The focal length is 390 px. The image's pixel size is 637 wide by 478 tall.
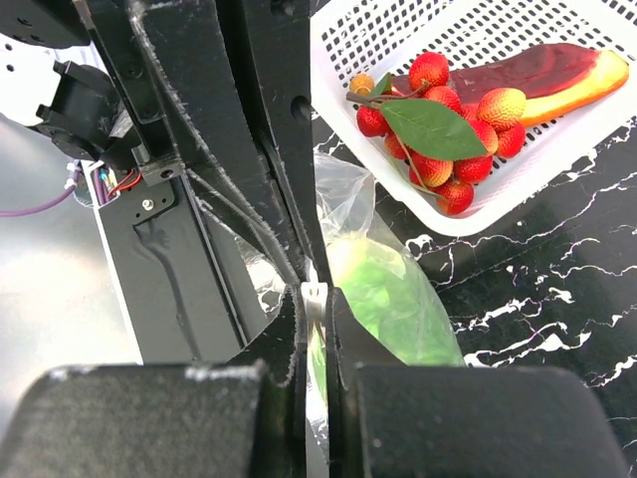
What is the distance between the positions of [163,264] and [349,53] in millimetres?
330

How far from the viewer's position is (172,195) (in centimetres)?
49.1

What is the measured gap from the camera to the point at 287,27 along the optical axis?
0.382 feet

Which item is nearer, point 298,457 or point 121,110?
point 298,457

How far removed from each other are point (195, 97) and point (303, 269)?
7.3 cm

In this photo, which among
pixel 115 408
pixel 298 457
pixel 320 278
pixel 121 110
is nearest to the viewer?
pixel 115 408

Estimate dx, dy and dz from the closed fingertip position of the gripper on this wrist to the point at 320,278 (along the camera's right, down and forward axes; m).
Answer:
(0.001, -0.005, 0.009)

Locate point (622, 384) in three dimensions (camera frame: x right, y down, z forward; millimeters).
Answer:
(276, 130, 354)

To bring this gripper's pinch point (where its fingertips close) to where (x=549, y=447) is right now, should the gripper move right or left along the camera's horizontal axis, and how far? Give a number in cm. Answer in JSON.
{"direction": "right", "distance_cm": 1.9}

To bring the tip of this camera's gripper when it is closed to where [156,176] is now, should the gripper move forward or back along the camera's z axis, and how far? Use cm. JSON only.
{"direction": "forward", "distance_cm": 2.8}

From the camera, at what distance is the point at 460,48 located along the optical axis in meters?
0.45

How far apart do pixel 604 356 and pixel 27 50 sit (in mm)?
604

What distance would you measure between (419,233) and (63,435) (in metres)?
0.41

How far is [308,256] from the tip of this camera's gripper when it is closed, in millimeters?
16

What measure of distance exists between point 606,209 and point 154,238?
20.03 inches

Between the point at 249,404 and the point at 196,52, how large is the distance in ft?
0.34

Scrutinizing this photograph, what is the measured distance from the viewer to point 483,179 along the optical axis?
0.37 metres

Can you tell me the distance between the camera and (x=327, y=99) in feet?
1.18

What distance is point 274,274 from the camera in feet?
1.48

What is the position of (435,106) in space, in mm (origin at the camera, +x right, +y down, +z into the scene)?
(86, -104, 294)

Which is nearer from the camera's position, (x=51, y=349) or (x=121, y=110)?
(x=121, y=110)

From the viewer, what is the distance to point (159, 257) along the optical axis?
0.48 meters

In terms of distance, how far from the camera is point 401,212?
432 millimetres

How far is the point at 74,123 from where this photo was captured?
39.3 centimetres

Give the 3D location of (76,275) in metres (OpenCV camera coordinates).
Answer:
(-0.323, 0.042, 0.506)

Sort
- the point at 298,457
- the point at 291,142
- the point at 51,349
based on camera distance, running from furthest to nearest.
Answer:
the point at 51,349
the point at 291,142
the point at 298,457
